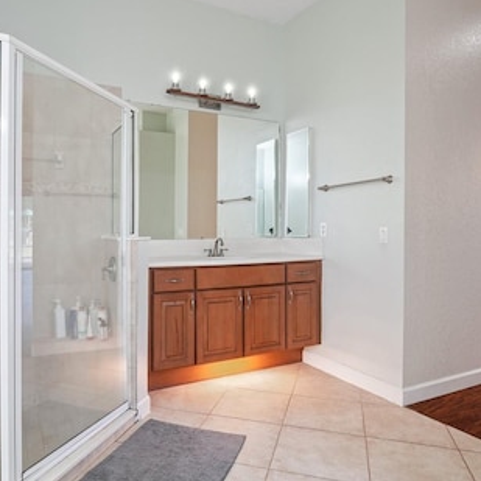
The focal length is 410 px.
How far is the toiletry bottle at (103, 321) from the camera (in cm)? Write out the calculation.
Opposite edges: (101, 306), (102, 339)
Physical size: about 18.9 cm
Size in pixels = sqrt((102 - 101)^2 + (339 - 306)^2) = 33 px
Distance = focal length * physical size / size in pixels = 410 * 18.9 / 33 = 234.8 cm
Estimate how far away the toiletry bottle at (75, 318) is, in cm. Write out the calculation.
Opposite edges: (75, 299), (75, 339)
Physical size: about 21.7 cm
Size in pixels = 339 - 299 = 40 px
Distance = focal length * physical size / size in pixels = 410 * 21.7 / 40 = 222.4 cm
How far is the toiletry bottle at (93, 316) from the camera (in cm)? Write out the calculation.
Opposite edges: (92, 299), (92, 339)
Physical size: about 21.9 cm
Size in pixels = 339 - 299 = 40 px
Distance = focal length * physical size / size in pixels = 410 * 21.9 / 40 = 224.5 cm
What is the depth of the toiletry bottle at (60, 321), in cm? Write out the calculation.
Opposite edges: (58, 299), (61, 339)
Physical size: about 20.8 cm
Size in pixels = sqrt((61 - 58)^2 + (339 - 299)^2) = 40 px
Distance = focal length * physical size / size in pixels = 410 * 20.8 / 40 = 213.2 cm
